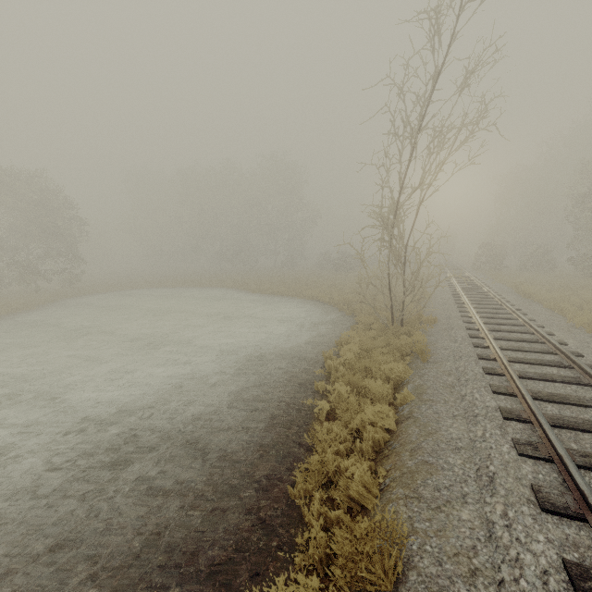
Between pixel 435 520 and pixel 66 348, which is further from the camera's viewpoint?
pixel 66 348

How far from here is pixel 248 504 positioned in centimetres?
455

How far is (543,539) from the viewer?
10.2ft

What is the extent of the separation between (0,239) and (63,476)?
104 ft

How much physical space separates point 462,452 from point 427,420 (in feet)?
3.05

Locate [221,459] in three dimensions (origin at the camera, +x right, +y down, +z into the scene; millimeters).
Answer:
(-1403, 3077, 5578)

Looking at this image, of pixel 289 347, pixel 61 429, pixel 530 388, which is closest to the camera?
pixel 530 388

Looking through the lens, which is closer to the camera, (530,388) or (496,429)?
(496,429)

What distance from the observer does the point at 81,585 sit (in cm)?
354

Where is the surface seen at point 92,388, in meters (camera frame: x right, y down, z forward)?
(-6.15, 2.77, 8.92)

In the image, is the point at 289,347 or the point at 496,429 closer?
the point at 496,429

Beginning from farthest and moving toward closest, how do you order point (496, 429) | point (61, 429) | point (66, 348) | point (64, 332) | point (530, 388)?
point (64, 332) > point (66, 348) > point (61, 429) > point (530, 388) > point (496, 429)

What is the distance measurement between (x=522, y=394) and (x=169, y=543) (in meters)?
6.45

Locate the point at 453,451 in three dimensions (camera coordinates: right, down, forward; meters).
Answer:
(2.50, 2.47, 4.69)

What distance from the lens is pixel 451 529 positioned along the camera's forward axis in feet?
11.2

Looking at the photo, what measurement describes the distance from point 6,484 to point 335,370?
7415 millimetres

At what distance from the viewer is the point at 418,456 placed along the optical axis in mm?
4660
